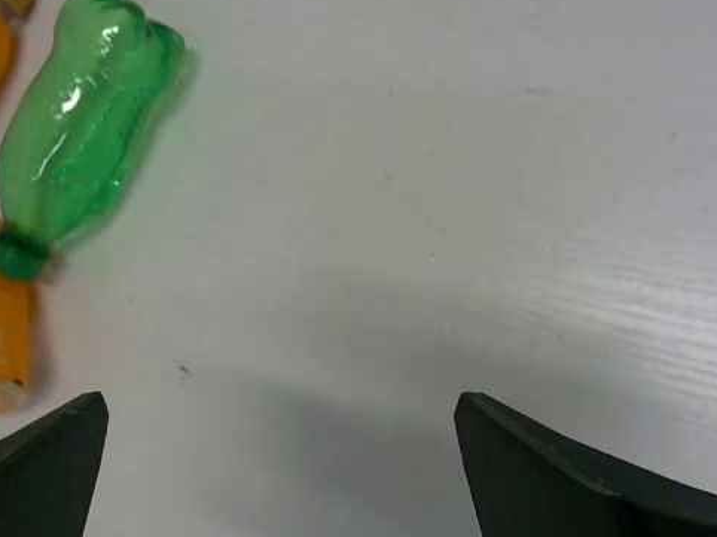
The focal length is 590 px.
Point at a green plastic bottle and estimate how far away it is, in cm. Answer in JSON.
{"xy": [69, 155], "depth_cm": 30.1}
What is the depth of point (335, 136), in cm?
27.1
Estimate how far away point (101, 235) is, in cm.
33.6
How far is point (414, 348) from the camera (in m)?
0.247
